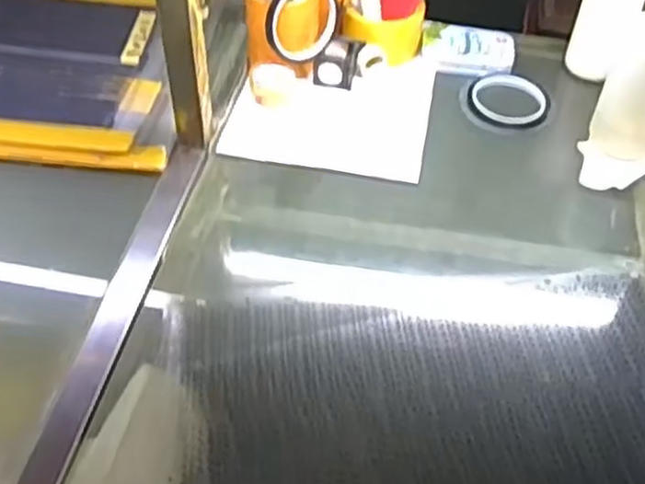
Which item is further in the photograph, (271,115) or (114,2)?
(114,2)

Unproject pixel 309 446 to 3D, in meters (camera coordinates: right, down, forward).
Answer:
(-0.010, 0.155, 0.554)

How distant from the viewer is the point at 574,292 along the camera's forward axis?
659mm

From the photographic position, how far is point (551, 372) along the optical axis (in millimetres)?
601

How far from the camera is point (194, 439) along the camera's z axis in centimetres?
56.0

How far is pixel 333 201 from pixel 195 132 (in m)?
0.17

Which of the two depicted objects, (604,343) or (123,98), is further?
(123,98)

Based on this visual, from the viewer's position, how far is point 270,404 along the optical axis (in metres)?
0.58

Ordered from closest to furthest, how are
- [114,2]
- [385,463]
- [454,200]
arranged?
[385,463], [454,200], [114,2]

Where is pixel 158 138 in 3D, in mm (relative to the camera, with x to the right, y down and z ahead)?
(-172, -109, 780)

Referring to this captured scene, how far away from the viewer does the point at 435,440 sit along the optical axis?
0.56 metres

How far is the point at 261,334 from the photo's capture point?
0.62 metres

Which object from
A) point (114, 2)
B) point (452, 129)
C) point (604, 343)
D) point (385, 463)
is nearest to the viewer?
point (385, 463)

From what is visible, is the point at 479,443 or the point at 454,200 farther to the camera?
the point at 454,200

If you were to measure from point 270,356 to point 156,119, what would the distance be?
1.082 feet

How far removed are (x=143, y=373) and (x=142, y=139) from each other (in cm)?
27.9

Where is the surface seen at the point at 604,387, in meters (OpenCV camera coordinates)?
(0.232, 0.120, 0.591)

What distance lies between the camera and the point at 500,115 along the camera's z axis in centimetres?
82.6

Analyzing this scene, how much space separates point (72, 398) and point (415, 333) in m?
0.28

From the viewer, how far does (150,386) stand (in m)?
0.59

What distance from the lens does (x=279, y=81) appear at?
83.0 cm

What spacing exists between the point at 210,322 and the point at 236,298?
0.108ft

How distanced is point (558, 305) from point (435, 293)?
0.365ft
